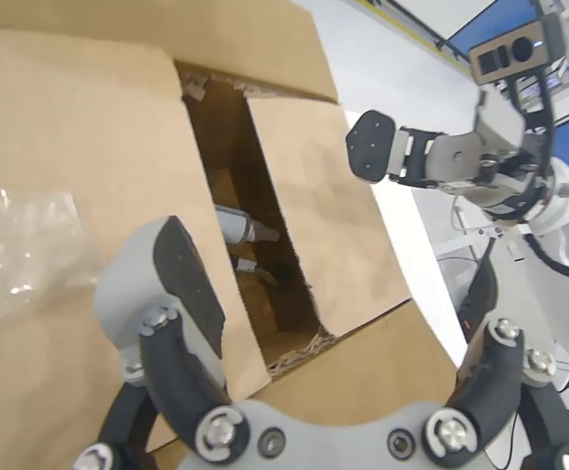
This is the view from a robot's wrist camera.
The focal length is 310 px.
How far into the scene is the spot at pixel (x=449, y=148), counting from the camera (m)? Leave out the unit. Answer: 0.222
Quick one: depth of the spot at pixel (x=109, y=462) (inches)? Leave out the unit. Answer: 2.8
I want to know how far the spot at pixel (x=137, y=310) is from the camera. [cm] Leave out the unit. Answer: 8.6
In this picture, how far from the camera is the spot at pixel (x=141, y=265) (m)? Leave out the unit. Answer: 0.089
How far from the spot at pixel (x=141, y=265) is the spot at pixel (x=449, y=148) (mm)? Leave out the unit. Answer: 226
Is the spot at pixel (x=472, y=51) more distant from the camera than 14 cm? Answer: yes
